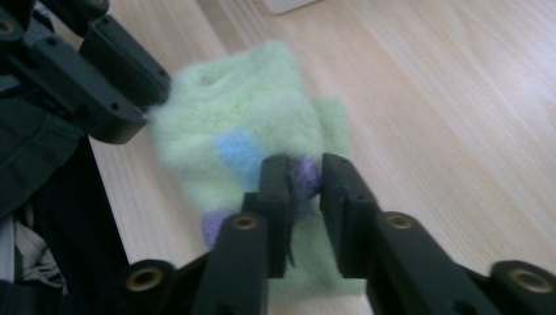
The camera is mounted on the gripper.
Q1. I need to know: is the spot at pixel 357,46 over 92mm from the camera?
A1. Yes

Q2. Which one is more distant from the lens: the spot at pixel 197,15 or the spot at pixel 481,137?
A2. spot at pixel 197,15

Q3. Estimate depth: the spot at pixel 139,200. [mm] Roughly is fine.
A3. 152

Q4. does the spot at pixel 475,259 sit closer to the lens than the spot at pixel 148,263 does
A4. No

Q5. I'd like the distance from the camera to the spot at pixel 137,83. [mm] Roughly is fine.
A5. 124

Q6. Give me the direct distance from the spot at pixel 481,137 to the spot at pixel 197,15. [mm] Roughly is fine.
A6. 200

Q7. How much is the distance from the spot at pixel 148,263 to the spot at pixel 137,83, in mm? Roughly is fine.
A7. 90

